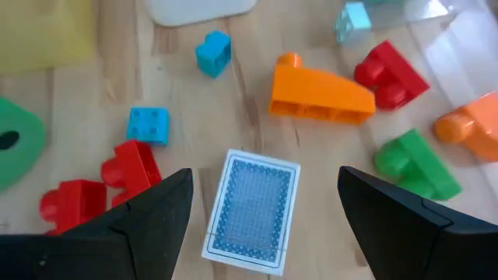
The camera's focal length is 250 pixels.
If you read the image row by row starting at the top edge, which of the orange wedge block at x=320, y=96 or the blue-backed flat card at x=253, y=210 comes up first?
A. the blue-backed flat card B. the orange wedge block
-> B
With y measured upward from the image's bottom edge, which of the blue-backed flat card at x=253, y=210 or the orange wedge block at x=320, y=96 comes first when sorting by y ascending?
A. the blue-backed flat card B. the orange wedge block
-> A
